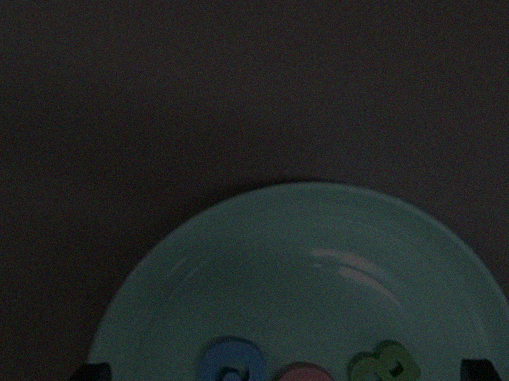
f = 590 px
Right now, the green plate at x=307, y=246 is 11 cm from the gripper tips.
